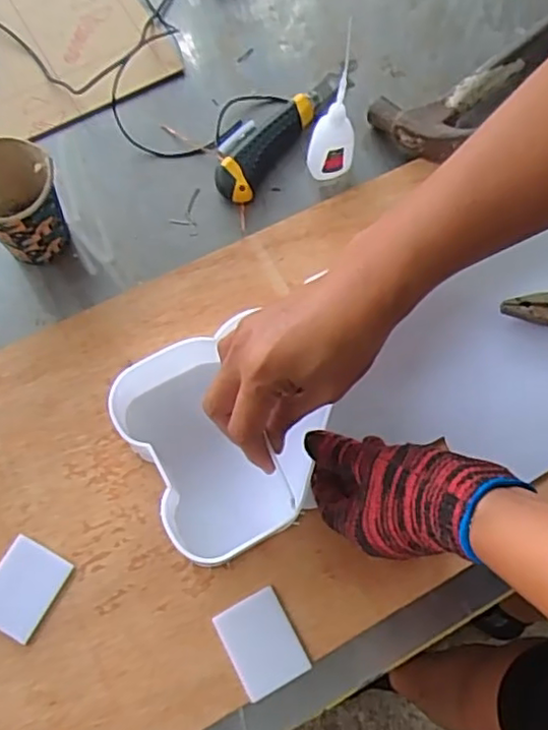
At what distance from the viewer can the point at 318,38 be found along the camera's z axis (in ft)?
2.27

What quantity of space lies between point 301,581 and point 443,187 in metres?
0.30

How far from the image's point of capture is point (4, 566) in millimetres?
481

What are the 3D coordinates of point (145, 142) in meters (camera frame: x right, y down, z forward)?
(-0.126, -0.218, 0.639)

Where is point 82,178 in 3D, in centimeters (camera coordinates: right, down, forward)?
(-18.3, -17.9, 62.3)

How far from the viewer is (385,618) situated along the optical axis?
479mm

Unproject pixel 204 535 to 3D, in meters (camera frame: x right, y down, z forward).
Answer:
(-0.053, 0.131, 0.494)

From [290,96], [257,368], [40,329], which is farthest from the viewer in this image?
[290,96]

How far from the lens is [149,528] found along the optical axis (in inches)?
19.70

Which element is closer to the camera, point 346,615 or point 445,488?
point 445,488

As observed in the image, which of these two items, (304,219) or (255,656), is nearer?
(255,656)

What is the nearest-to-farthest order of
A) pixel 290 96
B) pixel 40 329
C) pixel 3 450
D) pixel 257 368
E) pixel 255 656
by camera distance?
pixel 257 368, pixel 255 656, pixel 3 450, pixel 40 329, pixel 290 96

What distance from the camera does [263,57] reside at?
0.68 m

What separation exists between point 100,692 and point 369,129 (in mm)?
553

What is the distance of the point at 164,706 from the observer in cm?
45.5

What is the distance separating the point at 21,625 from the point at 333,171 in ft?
1.55

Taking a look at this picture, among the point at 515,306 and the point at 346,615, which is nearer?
the point at 346,615

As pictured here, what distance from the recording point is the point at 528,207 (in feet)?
1.19

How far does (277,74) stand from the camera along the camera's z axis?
672mm

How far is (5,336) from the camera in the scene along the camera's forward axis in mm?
571

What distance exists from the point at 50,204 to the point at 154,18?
0.918ft

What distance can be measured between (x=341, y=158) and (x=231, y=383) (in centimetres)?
29.8

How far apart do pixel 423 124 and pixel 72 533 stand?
0.47 m
